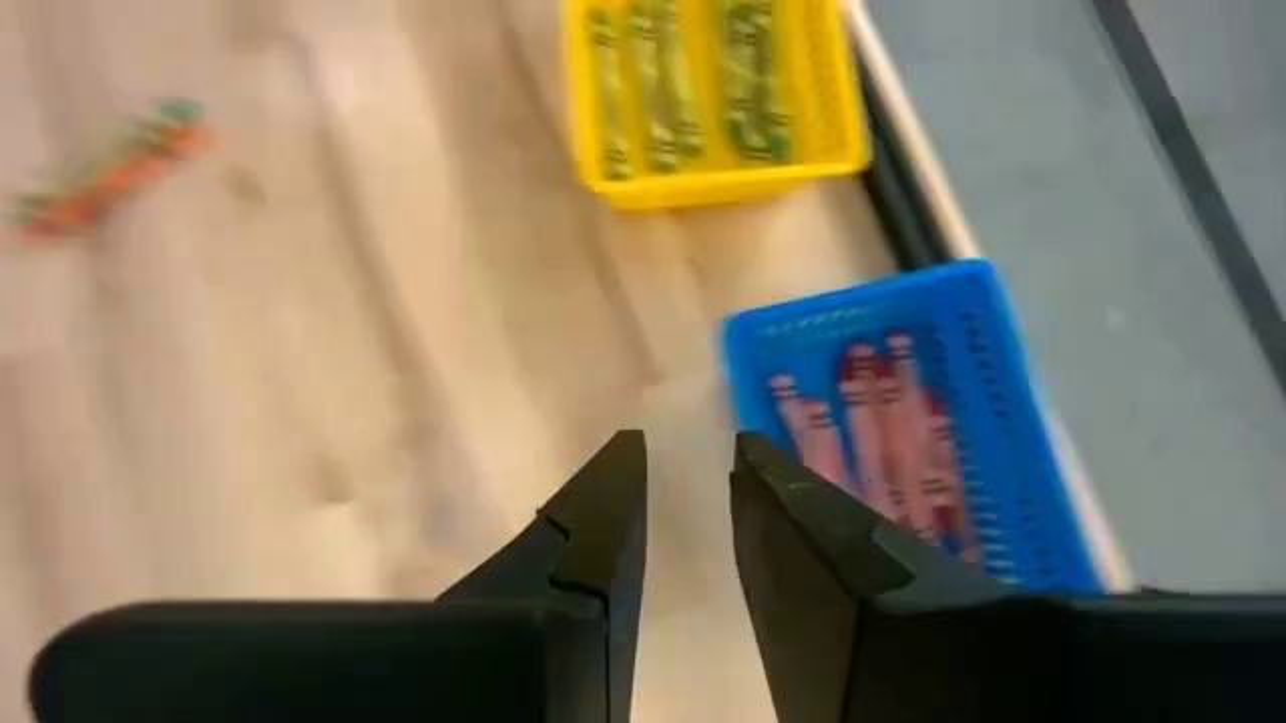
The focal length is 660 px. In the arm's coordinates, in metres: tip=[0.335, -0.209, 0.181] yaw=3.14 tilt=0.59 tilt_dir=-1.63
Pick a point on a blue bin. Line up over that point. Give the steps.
Blue bin: at (915, 412)
Going straight down, the gripper lands at: (647, 494)
Error right in the image ≈ 0.119 m
Error up in the image ≈ 0.036 m
Image right, in the arm's axes = (cos(yaw), sin(yaw)) = (cos(3.14), sin(3.14)) = (-1.000, 0.002)
Image up, in the arm's axes = (-sin(yaw), cos(yaw)) = (-0.002, -1.000)
Move = error right × image right + error up × image up = 0.119 × (-1.000, 0.002) + 0.036 × (-0.002, -1.000) = (-0.119, -0.036) m
New position = tip + move = (0.335, -0.209) + (-0.119, -0.036) = (0.216, -0.245) m
Distance to move = √((-0.119)² + (-0.036)²) = 0.124 m
Lined up before the move (within 0.02 m)? 0.124 ≥ 0.02, so no
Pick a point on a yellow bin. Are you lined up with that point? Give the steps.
Yellow bin: at (834, 91)
Going straight down, the gripper lands at: (647, 494)
Error right in the image ≈ 0.076 m
Error up in the image ≈ 0.164 m
Image right, in the arm's axes = (cos(yaw), sin(yaw)) = (cos(3.14), sin(3.14)) = (-1.000, 0.002)
Image up, in the arm's axes = (-sin(yaw), cos(yaw)) = (-0.002, -1.000)
Move = error right × image right + error up × image up = 0.076 × (-1.000, 0.002) + 0.164 × (-0.002, -1.000) = (-0.076, -0.164) m
New position = tip + move = (0.335, -0.209) + (-0.076, -0.164) = (0.259, -0.373) m
Distance to move = √((-0.076)² + (-0.164)²) = 0.181 m
Lined up (within 0.02 m)? 0.181 ≥ 0.02, so no
